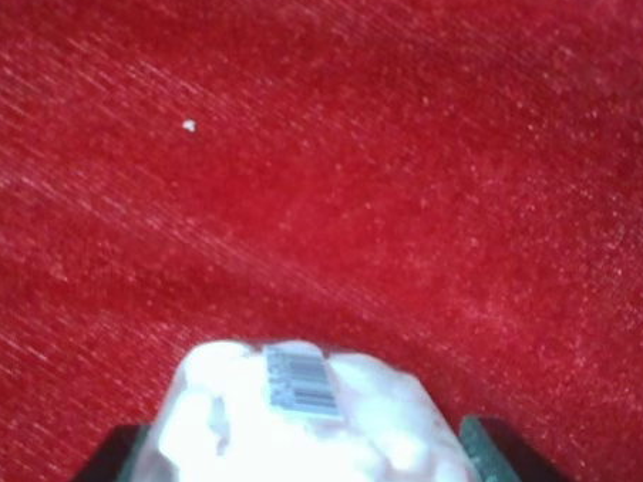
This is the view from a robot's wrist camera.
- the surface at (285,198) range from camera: 0.14m
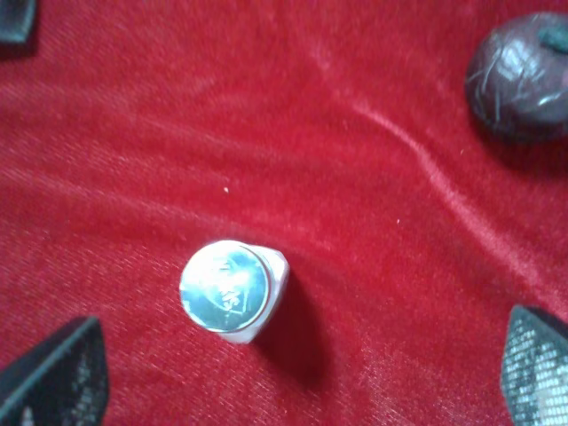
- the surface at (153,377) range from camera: 0.27m
